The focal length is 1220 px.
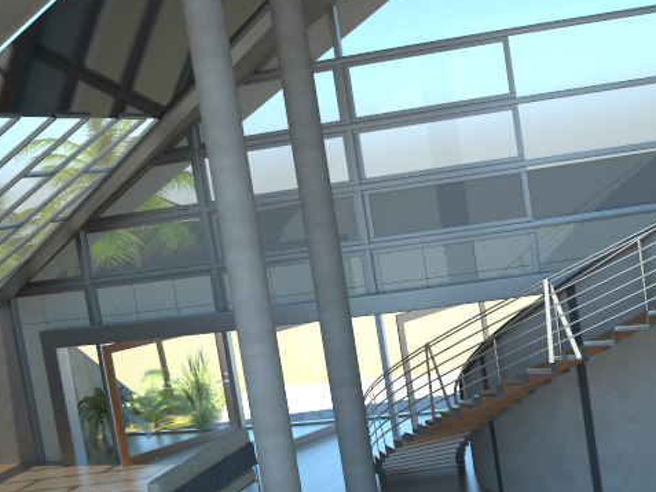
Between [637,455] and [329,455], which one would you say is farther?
[329,455]

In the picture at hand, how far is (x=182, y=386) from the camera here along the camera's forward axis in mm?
20492

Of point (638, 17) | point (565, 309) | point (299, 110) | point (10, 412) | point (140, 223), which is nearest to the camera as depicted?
point (565, 309)

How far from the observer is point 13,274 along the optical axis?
1994 centimetres

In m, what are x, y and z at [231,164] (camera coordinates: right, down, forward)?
(-0.91, -0.78, 11.85)

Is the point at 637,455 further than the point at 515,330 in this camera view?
No

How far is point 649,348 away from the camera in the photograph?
12172 millimetres

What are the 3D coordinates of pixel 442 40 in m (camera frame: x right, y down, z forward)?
(1.63, -2.93, 17.45)

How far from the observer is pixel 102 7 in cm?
1301

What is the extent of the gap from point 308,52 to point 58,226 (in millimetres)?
6623

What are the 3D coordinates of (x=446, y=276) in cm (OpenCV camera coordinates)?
(173, 45, 1779)

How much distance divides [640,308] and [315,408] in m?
8.27

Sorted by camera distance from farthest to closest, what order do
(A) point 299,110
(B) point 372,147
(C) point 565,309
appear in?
(B) point 372,147
(A) point 299,110
(C) point 565,309

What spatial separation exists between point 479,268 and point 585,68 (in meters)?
3.23

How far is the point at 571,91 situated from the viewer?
17069 millimetres

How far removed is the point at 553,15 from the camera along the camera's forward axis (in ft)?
56.1

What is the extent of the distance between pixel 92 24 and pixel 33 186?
4.11 meters

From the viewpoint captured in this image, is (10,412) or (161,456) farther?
(10,412)

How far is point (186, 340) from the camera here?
20.6 meters

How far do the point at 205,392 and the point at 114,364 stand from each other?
70.7 inches

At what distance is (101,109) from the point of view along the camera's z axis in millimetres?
15720

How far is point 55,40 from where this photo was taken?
513 inches

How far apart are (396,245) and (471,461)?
11.4 ft
